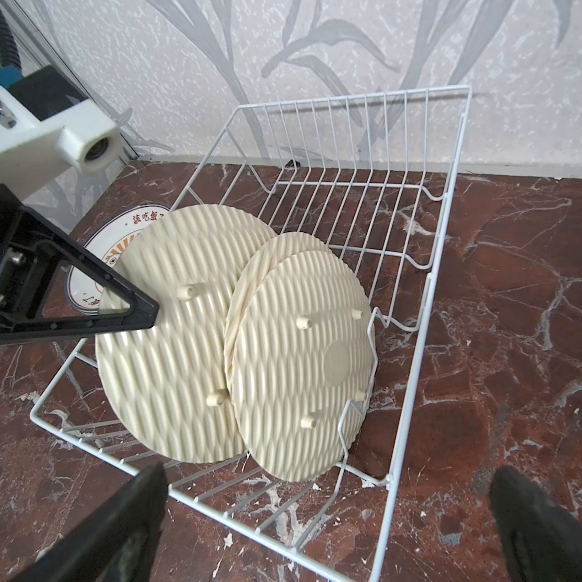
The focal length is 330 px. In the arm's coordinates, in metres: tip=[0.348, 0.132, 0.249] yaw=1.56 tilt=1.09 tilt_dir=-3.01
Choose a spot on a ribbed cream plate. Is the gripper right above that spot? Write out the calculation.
Ribbed cream plate: at (162, 374)
Where the gripper would land: (400, 518)
Gap right in the picture ≈ -0.120 m
Gap up in the picture ≈ 0.063 m
Picture right, in the arm's axes = (cos(yaw), sin(yaw)) = (cos(1.56), sin(1.56)) = (0.011, 1.000)
Picture up, in the arm's axes = (-sin(yaw), cos(yaw)) = (-1.000, 0.011)
Move = gap right × picture right + gap up × picture up = -0.120 × (0.011, 1.000) + 0.063 × (-1.000, 0.011) = (-0.064, -0.119) m
New position = tip + move = (0.348, 0.132) + (-0.064, -0.119) = (0.284, 0.013) m
Length of the move = √((-0.064)² + (-0.119)²) = 0.135 m
Lined up (within 0.02 m)? 0.135 ≥ 0.02, so no
